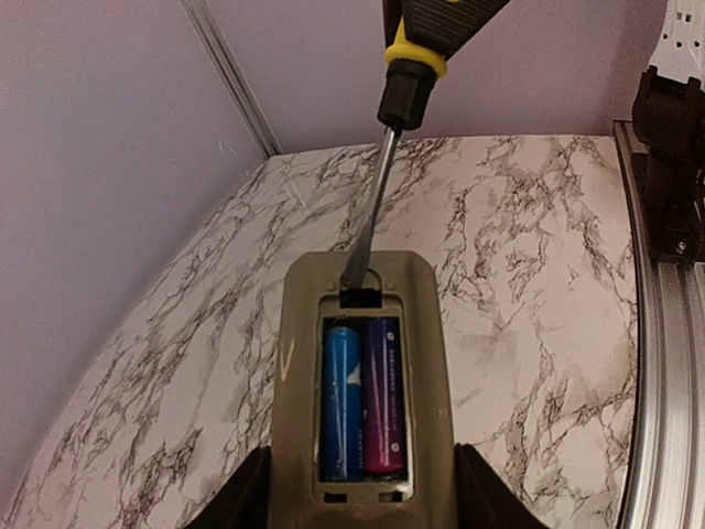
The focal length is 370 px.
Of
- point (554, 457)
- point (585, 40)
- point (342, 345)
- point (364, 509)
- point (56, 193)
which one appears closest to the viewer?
point (364, 509)

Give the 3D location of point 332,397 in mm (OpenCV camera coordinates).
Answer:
(-7, 32, 91)

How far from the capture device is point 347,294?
0.358 feet

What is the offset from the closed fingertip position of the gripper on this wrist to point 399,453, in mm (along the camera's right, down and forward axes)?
(9, -9, -10)

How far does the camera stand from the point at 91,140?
499 mm

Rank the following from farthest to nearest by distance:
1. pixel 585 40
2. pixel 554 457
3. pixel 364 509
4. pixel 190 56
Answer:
pixel 190 56, pixel 585 40, pixel 554 457, pixel 364 509

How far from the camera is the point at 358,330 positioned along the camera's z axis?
0.106 metres

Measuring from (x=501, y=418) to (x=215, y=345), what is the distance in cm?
33.6

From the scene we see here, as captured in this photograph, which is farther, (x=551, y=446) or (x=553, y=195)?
(x=553, y=195)

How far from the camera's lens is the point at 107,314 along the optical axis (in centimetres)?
55.5

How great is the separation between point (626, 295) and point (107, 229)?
29.22 inches

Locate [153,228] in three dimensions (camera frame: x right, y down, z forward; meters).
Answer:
(-0.386, -0.082, 0.625)

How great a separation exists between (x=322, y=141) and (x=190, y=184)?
0.298 meters

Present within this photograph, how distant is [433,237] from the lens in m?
0.432

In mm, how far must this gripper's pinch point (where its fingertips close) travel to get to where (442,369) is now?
35

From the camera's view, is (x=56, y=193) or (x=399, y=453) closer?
(x=399, y=453)

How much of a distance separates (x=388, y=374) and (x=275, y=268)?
0.423 m

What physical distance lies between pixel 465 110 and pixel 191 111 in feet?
1.750

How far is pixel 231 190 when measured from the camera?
2.491ft

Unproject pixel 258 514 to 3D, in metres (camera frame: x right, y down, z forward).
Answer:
(-0.023, 0.056, 0.072)

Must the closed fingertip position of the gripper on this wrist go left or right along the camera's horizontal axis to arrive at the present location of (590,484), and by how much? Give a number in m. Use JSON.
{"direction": "right", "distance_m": 0.160}

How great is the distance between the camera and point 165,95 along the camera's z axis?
0.606 meters

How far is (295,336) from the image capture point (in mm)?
102

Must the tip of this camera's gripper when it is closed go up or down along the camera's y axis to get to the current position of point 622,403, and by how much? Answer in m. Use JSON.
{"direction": "down", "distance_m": 0.048}

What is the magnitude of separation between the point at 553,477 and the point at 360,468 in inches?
8.37

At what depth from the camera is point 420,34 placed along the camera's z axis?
0.283 ft
